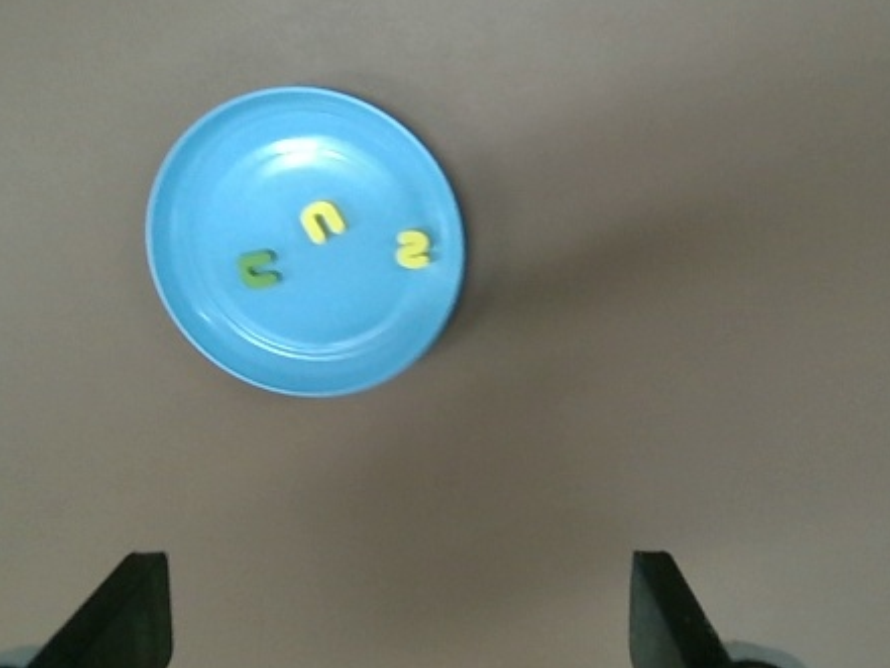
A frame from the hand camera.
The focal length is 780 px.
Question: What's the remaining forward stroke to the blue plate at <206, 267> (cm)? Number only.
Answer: 34.6

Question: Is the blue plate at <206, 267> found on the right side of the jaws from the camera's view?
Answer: No.

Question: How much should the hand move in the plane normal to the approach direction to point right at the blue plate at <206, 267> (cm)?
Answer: 14.9 left and 3.6 up

